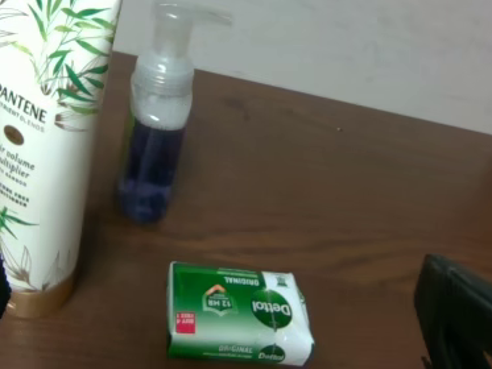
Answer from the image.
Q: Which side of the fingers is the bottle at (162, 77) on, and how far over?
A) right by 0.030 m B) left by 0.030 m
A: B)
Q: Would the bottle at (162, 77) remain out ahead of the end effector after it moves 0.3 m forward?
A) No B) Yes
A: A)
